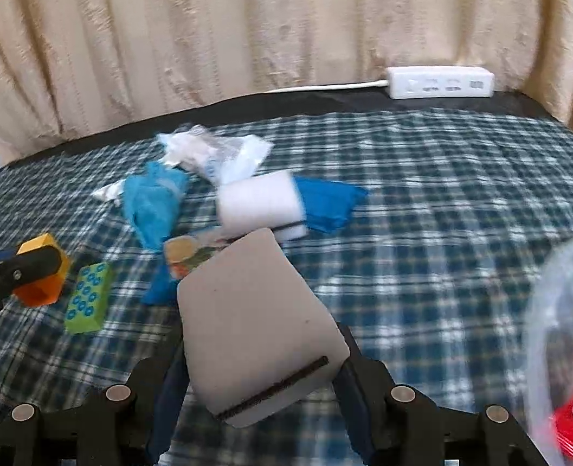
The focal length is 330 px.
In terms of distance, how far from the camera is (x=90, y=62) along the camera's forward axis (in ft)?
1.458

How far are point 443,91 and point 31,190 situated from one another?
68.2 cm

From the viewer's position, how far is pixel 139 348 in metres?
0.194

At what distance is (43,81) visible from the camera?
0.458 metres

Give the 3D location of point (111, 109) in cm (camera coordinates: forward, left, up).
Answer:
(52.1, 31.6, 23.1)

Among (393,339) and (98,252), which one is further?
(98,252)

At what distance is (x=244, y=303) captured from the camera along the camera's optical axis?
0.100m

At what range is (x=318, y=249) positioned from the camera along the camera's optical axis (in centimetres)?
24.0

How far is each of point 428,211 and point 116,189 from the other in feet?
0.848

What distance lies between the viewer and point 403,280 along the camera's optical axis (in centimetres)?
20.8

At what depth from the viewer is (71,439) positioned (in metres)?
0.053

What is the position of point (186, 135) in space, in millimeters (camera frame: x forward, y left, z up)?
(339, 107, 106)

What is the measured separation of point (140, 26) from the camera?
1.380 feet

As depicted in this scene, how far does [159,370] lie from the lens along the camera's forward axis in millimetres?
79

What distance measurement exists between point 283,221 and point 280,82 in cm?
37.1

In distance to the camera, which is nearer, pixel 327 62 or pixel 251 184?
pixel 251 184

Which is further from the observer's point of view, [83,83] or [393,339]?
[83,83]

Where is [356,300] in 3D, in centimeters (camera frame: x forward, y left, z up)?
(20.2, -4.4, -4.2)

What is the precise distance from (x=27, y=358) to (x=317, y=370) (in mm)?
235

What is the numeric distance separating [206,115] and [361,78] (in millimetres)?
254

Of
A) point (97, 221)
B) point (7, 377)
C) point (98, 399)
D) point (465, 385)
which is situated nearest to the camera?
point (98, 399)

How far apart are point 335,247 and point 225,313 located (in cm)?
15.0

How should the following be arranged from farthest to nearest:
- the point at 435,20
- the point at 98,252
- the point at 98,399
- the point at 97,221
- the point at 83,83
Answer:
the point at 83,83 → the point at 435,20 → the point at 97,221 → the point at 98,252 → the point at 98,399
